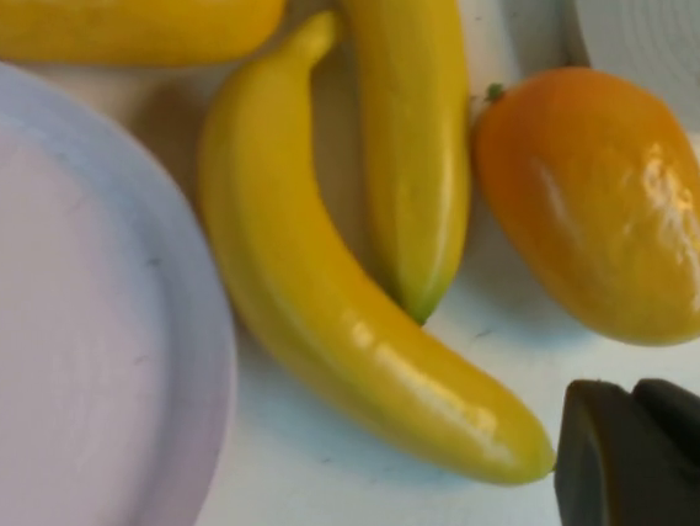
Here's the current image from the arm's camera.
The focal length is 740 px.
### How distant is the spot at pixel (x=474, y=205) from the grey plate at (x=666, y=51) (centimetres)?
Looks like 11.0cm.

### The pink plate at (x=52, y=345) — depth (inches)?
Its depth is about 9.2in.

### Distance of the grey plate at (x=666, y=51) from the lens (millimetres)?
About 318mm.

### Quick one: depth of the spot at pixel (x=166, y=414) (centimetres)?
Estimated at 23.9cm.

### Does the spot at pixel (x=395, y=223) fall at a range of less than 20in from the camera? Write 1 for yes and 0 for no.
1

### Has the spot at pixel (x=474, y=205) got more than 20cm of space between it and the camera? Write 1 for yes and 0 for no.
1

